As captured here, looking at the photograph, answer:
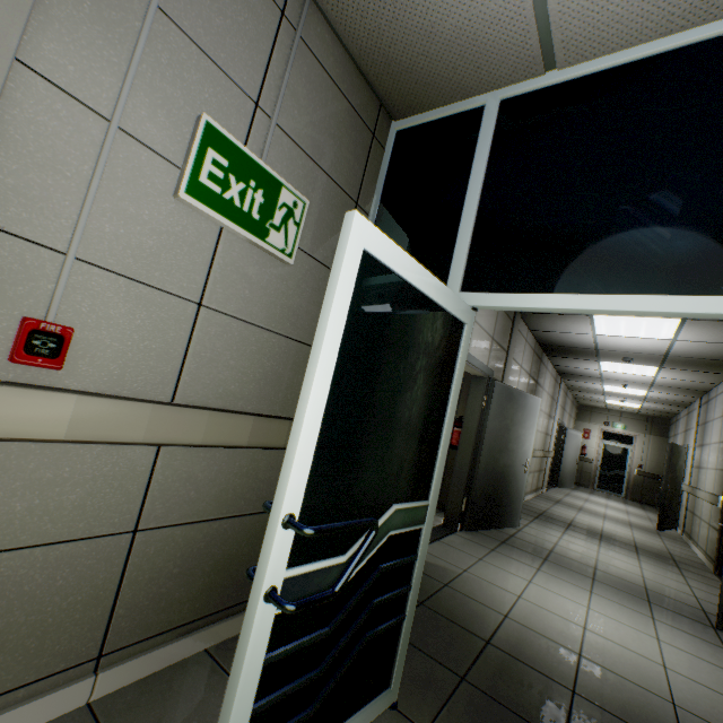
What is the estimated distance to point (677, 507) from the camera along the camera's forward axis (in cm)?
912

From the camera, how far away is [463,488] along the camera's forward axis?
477cm

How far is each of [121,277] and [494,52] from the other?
2120mm

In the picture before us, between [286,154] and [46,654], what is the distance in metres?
2.30

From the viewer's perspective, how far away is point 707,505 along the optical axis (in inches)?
262

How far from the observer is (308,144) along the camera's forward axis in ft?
6.42

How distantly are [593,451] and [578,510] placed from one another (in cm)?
732

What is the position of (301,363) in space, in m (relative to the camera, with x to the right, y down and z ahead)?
(-0.35, 0.01, 2.11)

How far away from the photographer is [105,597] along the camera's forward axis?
142 centimetres

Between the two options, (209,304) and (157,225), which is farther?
(209,304)

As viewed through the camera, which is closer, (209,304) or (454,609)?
(209,304)

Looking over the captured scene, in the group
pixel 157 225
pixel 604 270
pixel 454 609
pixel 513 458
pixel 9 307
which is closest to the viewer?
pixel 9 307

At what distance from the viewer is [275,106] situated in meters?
1.74

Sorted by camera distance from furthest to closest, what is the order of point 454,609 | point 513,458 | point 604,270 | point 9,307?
point 513,458
point 454,609
point 604,270
point 9,307

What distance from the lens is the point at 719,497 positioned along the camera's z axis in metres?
5.87

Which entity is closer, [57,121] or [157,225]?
[57,121]

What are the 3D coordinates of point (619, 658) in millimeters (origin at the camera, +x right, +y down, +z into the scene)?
(1858, 2134, 2602)

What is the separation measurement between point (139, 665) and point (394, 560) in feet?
3.85

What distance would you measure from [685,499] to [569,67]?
1047 centimetres

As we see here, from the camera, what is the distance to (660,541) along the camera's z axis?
23.6ft

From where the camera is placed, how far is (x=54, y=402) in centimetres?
118

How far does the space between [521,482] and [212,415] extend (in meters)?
5.26

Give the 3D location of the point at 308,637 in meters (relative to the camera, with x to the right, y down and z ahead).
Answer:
(-0.18, 0.96, 1.25)
